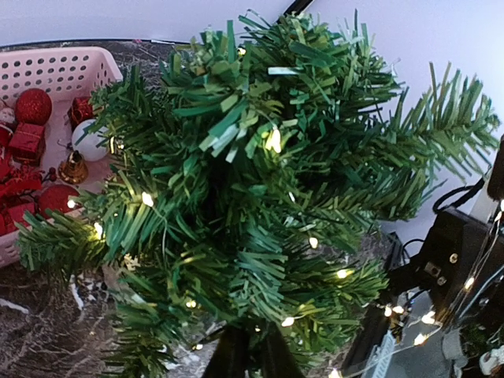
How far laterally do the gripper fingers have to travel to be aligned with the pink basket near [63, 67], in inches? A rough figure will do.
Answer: Left by 9 inches
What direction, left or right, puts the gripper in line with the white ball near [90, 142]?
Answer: Left
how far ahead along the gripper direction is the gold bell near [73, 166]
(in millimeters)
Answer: Around 174 millimeters
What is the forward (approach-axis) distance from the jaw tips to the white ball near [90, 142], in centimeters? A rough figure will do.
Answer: Around 19 centimeters
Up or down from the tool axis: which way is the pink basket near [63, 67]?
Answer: Up
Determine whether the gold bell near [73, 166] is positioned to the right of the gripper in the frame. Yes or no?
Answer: No
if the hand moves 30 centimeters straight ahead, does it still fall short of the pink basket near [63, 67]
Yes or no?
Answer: No
